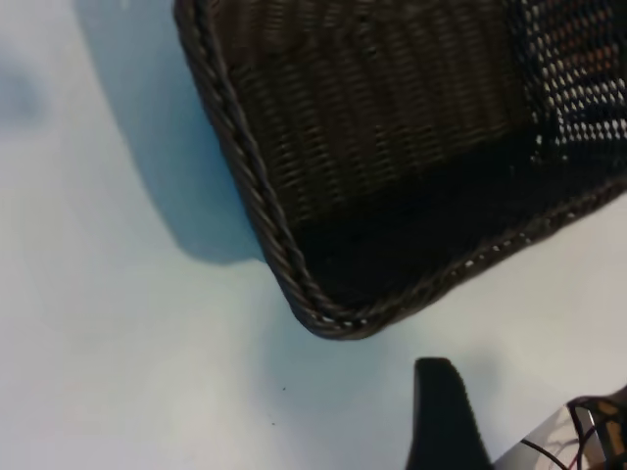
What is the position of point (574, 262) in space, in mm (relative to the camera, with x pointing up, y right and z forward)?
(-33, 212, 425)

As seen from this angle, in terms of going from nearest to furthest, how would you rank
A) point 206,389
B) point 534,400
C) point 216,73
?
point 216,73
point 206,389
point 534,400

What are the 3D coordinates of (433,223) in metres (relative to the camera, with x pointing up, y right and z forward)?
(-0.001, 0.069, 0.310)

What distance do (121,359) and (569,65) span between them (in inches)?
13.06

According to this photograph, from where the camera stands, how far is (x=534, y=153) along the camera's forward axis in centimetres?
36.9

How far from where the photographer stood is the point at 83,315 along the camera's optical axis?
0.259m

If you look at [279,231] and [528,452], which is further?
[528,452]

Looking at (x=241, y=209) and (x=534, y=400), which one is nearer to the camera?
(x=241, y=209)

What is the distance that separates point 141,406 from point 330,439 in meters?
0.122

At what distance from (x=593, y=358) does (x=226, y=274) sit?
337mm

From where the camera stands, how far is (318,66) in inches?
11.86

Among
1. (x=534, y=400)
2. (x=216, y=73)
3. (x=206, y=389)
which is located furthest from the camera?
(x=534, y=400)

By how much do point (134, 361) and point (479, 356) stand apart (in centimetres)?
24.6

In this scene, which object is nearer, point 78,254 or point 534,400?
point 78,254

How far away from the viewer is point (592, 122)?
0.337m

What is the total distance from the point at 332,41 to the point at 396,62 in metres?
0.047

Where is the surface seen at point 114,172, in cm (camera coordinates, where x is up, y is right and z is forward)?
(2.6, -10.5, 26.1)

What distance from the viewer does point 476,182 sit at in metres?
0.347

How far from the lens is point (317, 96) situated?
0.992 ft

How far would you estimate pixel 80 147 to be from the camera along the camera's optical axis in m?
0.254

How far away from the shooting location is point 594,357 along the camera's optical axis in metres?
0.442

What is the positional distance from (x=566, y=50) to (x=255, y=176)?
247mm

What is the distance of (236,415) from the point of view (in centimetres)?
29.9
